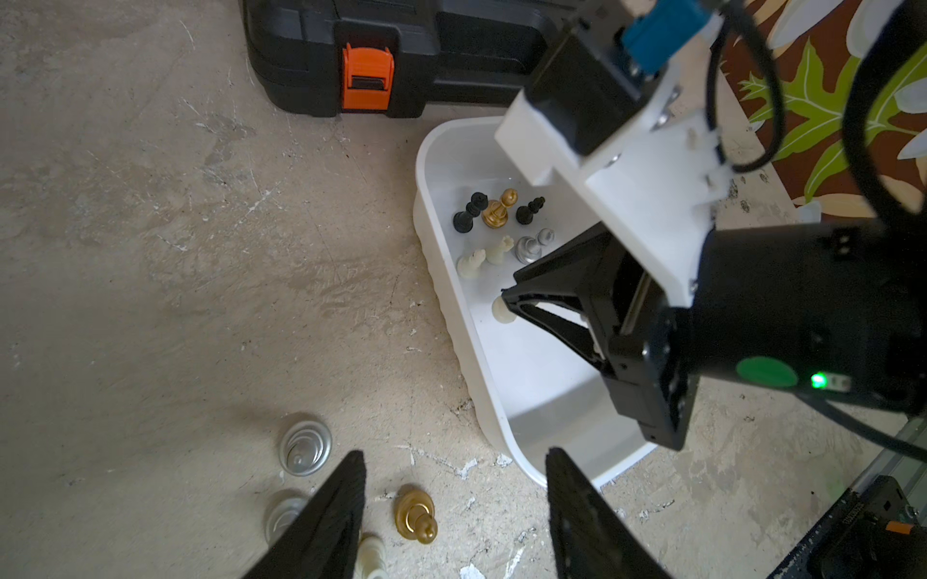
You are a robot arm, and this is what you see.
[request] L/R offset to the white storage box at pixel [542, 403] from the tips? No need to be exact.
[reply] right 7 cm
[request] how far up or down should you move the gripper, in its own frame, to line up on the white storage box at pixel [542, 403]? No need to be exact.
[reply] down 11 cm
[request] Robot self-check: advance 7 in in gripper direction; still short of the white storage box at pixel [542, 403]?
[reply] no
